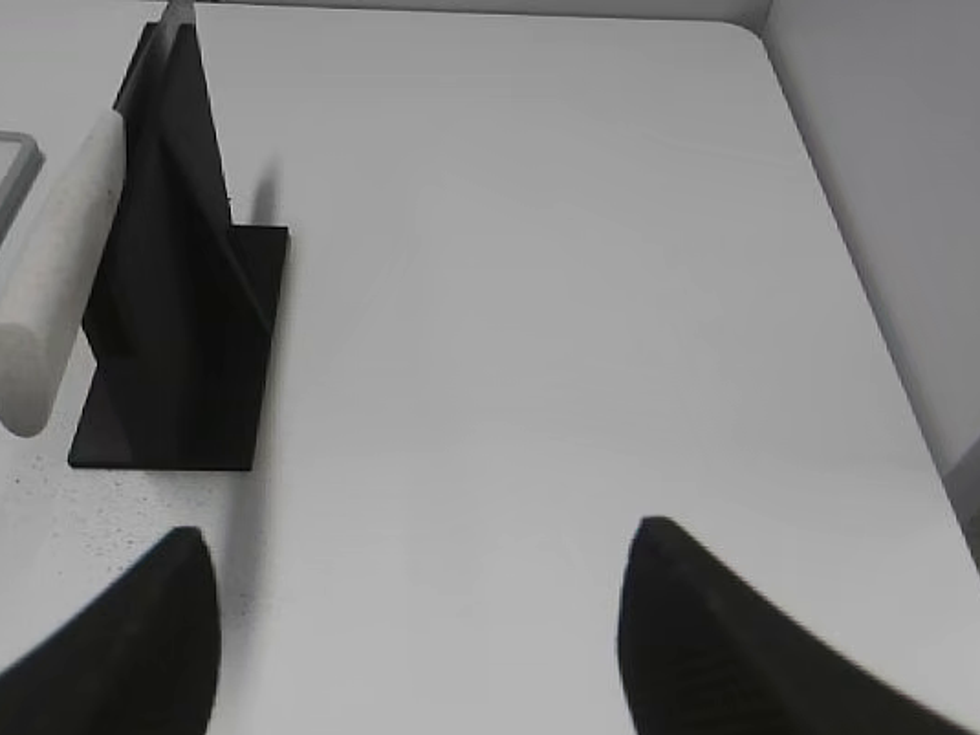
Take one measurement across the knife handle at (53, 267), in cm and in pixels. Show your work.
Real size ≈ 2.3 cm
Opposite edges: (20, 257), (93, 281)
Apparent size = sqrt((93 - 20)^2 + (281 - 257)^2) = 77 px
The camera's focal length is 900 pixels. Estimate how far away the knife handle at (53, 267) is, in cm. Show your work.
Depth = focal length * real size / apparent size = 900 * 2.3 / 77 = 26.9 cm
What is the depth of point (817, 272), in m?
0.48
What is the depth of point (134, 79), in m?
0.34
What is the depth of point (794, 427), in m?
0.42
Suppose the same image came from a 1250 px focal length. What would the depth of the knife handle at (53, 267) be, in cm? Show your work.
Depth = focal length * real size / apparent size = 1250 * 2.3 / 77 = 37.3 cm
